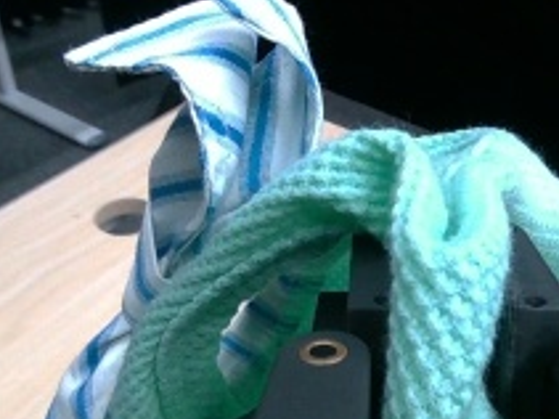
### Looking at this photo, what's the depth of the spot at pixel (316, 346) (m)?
roughly 0.074m

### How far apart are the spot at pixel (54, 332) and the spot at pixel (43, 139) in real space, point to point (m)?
roughly 1.579m

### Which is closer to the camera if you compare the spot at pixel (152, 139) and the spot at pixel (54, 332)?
the spot at pixel (54, 332)

